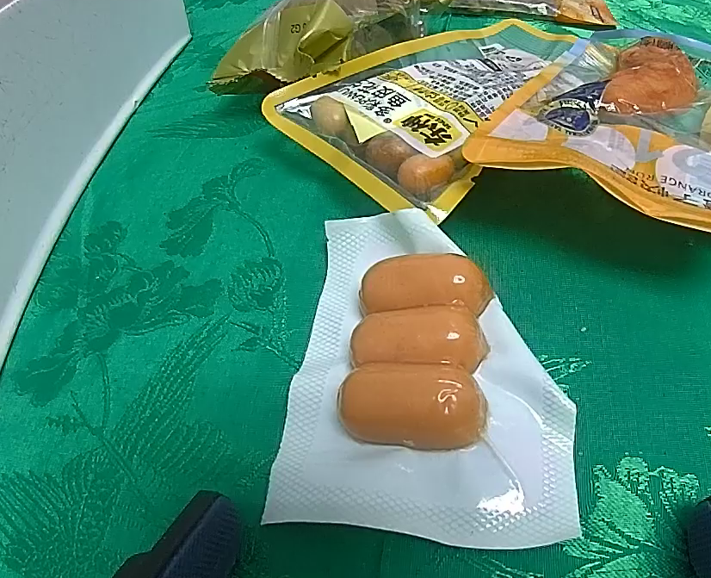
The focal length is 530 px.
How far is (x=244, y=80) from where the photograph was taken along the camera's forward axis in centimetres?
22.6

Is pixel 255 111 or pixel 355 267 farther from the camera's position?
pixel 255 111

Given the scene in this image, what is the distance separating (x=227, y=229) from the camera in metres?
0.185

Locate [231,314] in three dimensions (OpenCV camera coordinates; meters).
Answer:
(-0.038, 0.007, 0.157)

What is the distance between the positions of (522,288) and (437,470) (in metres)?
0.062

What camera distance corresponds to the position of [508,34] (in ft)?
0.741

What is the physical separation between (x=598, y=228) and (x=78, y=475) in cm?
17.5

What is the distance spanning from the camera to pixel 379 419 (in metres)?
0.115

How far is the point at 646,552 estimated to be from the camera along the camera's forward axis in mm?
91

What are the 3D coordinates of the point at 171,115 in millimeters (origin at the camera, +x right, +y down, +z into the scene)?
(-102, -93, 264)

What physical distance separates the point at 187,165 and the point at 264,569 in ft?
0.566

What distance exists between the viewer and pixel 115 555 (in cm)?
11.1

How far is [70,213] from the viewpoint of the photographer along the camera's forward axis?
21.6cm

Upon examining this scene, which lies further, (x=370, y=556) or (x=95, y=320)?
(x=95, y=320)

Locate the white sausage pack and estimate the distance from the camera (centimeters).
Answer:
[425,390], 11.3 centimeters

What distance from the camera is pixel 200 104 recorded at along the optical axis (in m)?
0.265

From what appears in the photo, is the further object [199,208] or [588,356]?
[199,208]

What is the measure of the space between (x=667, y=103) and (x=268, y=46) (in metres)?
0.166

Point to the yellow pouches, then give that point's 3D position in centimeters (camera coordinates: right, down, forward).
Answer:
[541,123], at (5.8, -5.5, 15.8)
